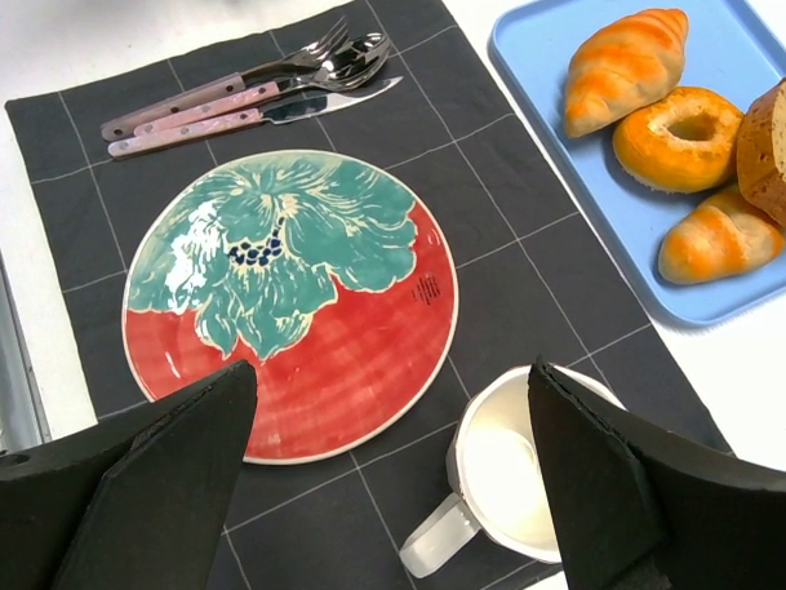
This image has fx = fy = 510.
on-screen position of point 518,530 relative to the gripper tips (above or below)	Below.
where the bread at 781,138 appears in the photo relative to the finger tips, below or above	Above.
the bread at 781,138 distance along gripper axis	22 cm.
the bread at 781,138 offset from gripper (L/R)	Right: 24 cm.
